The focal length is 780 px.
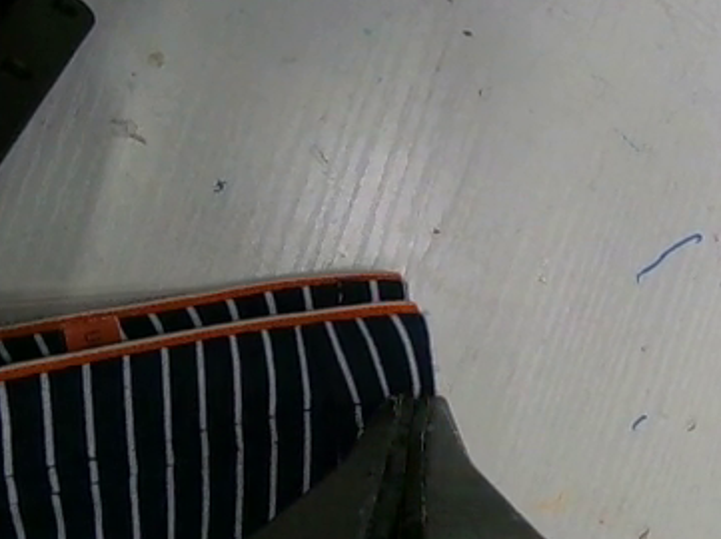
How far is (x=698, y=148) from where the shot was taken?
200mm

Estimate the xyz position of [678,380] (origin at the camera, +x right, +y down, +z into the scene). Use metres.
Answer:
(0.086, 0.030, 0.202)

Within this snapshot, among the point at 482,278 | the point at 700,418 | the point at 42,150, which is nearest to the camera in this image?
the point at 42,150

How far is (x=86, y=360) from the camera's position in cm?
15.1

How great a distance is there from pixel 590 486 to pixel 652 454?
2.1cm

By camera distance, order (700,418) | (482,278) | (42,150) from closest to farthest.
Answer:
(42,150)
(482,278)
(700,418)

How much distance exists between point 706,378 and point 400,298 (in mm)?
94

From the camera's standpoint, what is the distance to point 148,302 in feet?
0.519

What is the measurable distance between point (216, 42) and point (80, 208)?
4.2 centimetres

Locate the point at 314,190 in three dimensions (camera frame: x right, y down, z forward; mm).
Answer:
(-9, -17, 169)

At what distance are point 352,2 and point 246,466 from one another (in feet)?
0.329

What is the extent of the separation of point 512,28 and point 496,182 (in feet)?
0.120

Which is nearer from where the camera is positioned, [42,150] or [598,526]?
[42,150]

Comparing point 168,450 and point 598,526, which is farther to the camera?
point 598,526

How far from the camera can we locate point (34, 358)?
0.492 ft

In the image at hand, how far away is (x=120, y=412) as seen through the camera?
154mm

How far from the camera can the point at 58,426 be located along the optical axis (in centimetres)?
15.0

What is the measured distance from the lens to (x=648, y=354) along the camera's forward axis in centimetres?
19.8

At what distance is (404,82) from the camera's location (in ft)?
0.572

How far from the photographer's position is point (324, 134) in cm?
16.9

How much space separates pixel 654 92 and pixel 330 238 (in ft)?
0.309

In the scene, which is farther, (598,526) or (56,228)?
(598,526)

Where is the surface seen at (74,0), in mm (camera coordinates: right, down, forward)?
(-38, -36, 111)
